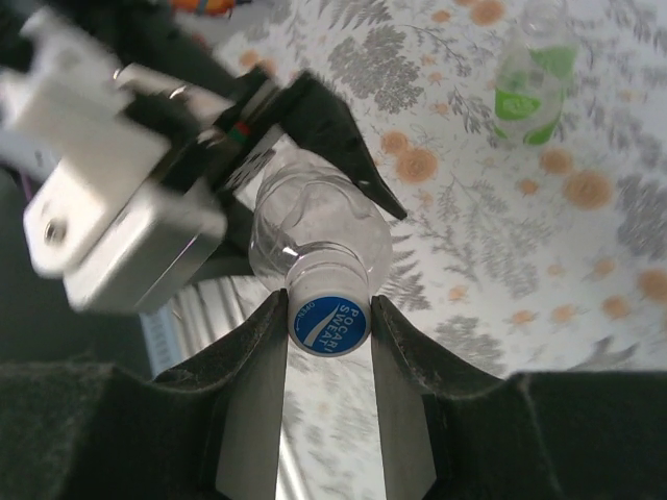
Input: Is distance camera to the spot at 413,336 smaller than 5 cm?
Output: no
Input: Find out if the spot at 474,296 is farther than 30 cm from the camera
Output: yes
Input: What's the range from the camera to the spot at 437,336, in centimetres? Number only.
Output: 40.1
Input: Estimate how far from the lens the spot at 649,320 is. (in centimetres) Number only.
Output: 35.0
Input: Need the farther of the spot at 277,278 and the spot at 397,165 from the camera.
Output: spot at 397,165
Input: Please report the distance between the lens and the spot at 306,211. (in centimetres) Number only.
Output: 17.8
